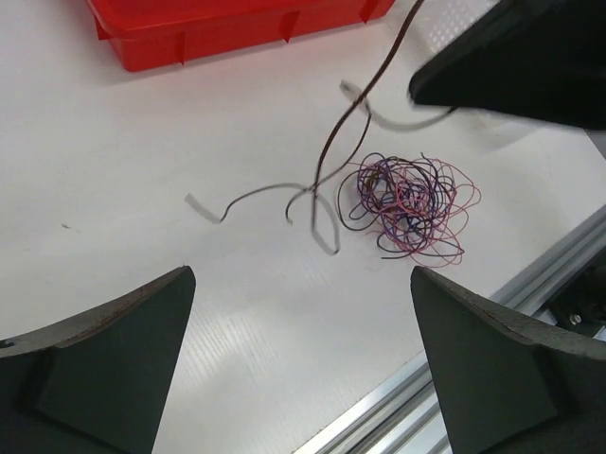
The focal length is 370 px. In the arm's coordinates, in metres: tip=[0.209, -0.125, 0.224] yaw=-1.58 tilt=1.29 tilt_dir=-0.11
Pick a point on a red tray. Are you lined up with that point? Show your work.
Red tray: at (152, 33)
Going straight down, the gripper lands at: (212, 340)
Error right in the picture ≈ -0.086 m
Error up in the picture ≈ 0.268 m
Picture right, in the arm's axes = (cos(yaw), sin(yaw)) = (cos(-1.58), sin(-1.58)) = (-0.009, -1.000)
Picture up, in the arm's axes = (-sin(yaw), cos(yaw)) = (1.000, -0.009)
Move = error right * picture right + error up * picture up = -0.086 * (-0.009, -1.000) + 0.268 * (1.000, -0.009) = (0.269, 0.084) m
Goal = tip + move = (0.209, -0.125) + (0.269, 0.084) = (0.478, -0.041) m
Length of the move = sqrt(0.269^2 + 0.084^2) = 0.282 m
Lined up (within 0.02 m)? 0.282 >= 0.02, so no
